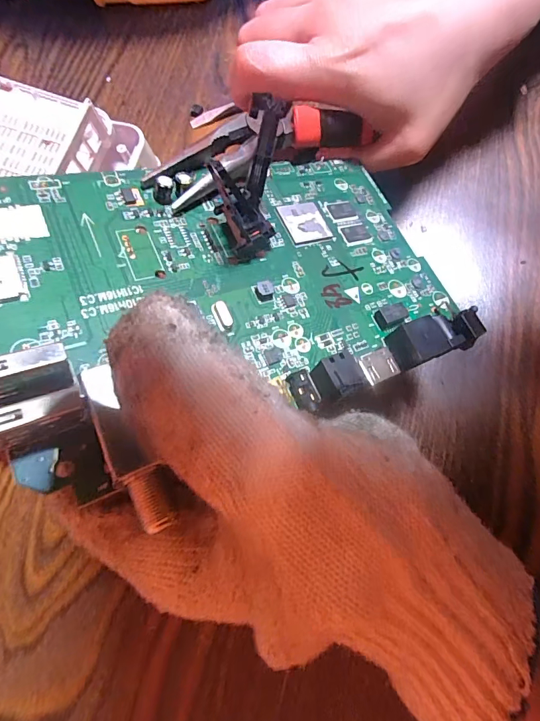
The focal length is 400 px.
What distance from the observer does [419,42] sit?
5.99 inches

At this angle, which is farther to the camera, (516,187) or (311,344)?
(516,187)

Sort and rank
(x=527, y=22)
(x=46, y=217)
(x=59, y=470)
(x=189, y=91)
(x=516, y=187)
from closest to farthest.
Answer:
1. (x=59, y=470)
2. (x=46, y=217)
3. (x=527, y=22)
4. (x=516, y=187)
5. (x=189, y=91)

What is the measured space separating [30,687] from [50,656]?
0.52 inches

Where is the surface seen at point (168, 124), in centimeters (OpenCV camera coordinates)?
(-6.3, -15.6, 25.8)

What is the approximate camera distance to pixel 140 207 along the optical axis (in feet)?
0.475

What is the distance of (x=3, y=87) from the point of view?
9.02 inches

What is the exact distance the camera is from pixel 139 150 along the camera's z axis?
0.227 m

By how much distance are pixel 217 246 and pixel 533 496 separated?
0.190 meters

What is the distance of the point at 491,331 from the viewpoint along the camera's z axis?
20.9 centimetres

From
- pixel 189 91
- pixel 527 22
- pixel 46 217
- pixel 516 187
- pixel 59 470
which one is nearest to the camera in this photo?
pixel 59 470

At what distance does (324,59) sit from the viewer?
0.152 metres

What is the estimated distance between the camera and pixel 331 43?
153 mm

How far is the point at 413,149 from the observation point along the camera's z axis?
0.585ft

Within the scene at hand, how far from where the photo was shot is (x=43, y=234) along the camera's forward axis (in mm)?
131

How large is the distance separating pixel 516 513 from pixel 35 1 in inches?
17.26

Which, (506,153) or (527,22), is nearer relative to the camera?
(527,22)

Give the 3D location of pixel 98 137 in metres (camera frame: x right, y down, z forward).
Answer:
(-0.089, -0.122, 0.218)

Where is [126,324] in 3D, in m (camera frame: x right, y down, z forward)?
(-0.032, -0.010, 0.098)

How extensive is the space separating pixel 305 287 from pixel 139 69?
0.230 meters

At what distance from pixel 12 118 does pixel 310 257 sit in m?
0.193

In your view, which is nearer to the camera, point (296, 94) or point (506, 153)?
point (296, 94)

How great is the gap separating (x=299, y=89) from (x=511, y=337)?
0.165m
